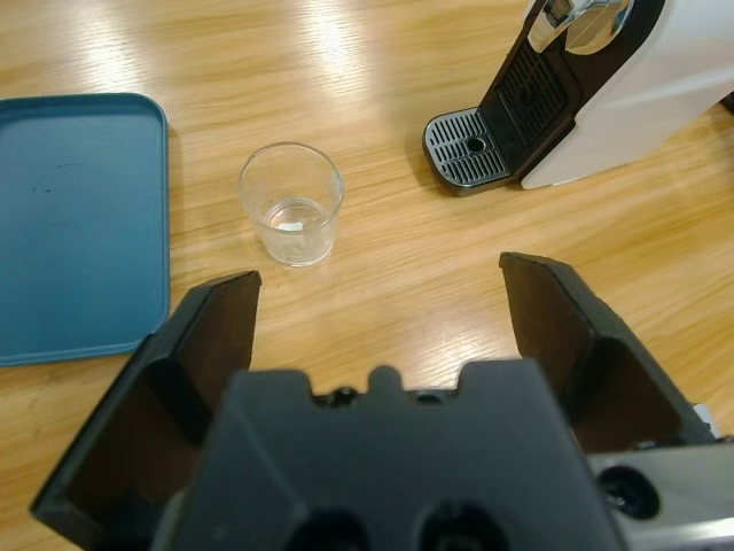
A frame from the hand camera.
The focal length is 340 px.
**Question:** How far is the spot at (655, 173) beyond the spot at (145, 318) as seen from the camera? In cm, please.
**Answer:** By about 14.0cm.

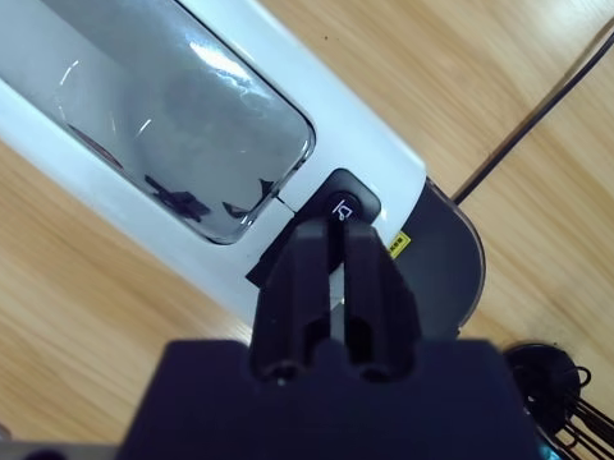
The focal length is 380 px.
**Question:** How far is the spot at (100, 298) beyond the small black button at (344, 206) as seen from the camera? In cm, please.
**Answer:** By about 21.7cm.

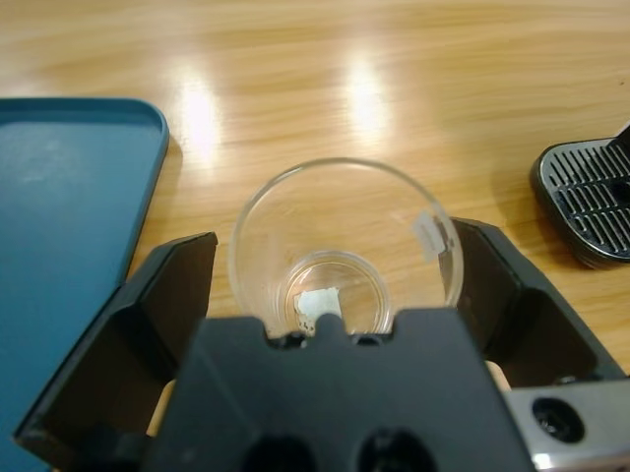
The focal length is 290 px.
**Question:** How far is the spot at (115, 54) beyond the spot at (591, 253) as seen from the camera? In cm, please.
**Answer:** By about 8.5cm.

